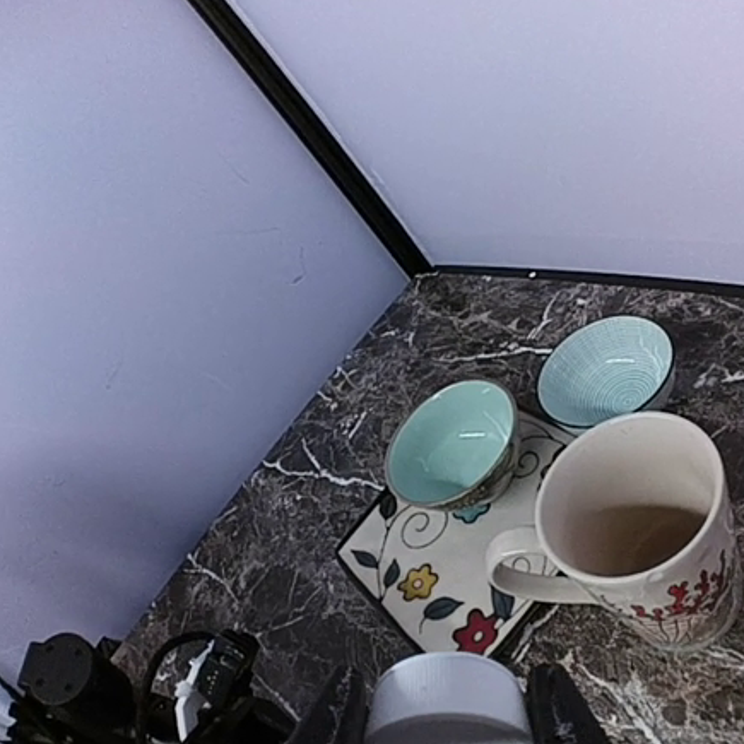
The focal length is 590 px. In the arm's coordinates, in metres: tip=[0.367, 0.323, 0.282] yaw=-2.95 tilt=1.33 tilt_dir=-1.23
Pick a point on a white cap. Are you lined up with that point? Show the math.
White cap: at (448, 729)
Where the gripper would land if lowered straight down: (448, 690)
Gap right in the picture ≈ 0.002 m
Gap up in the picture ≈ -0.009 m
Picture right, in the arm's axes = (cos(yaw), sin(yaw)) = (cos(-2.95), sin(-2.95)) = (-0.982, -0.190)
Picture up, in the arm's axes = (-sin(yaw), cos(yaw)) = (0.190, -0.982)
Move = gap right × picture right + gap up × picture up = 0.002 × (-0.982, -0.190) + (-0.009) × (0.190, -0.982) = (-0.004, 0.008) m
New position = tip + move = (0.367, 0.323) + (-0.004, 0.008) = (0.363, 0.331) m
Distance to move = √((-0.004)² + 0.008²) = 0.009 m
Lined up (within 0.02 m)? 0.009 < 0.02, so yes
